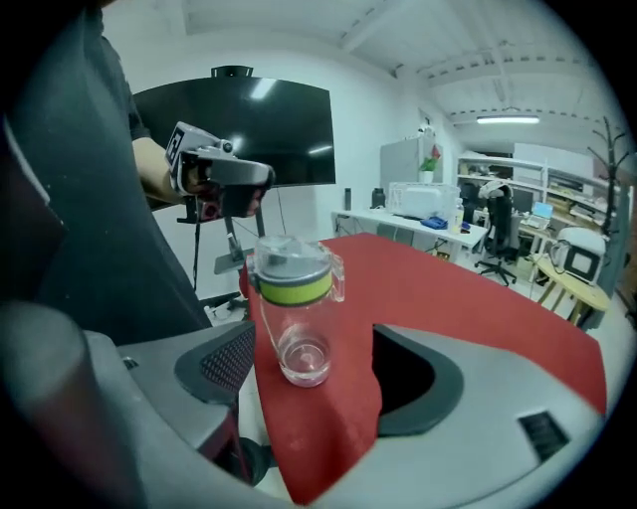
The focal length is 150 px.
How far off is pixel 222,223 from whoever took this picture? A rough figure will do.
1.16 m
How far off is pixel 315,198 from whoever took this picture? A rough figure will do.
1.42 m
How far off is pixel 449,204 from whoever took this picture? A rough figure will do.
0.74 m
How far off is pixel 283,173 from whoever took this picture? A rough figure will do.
0.84 m
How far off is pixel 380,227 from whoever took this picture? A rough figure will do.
1.77 m
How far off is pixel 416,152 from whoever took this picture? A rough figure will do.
1.14 m
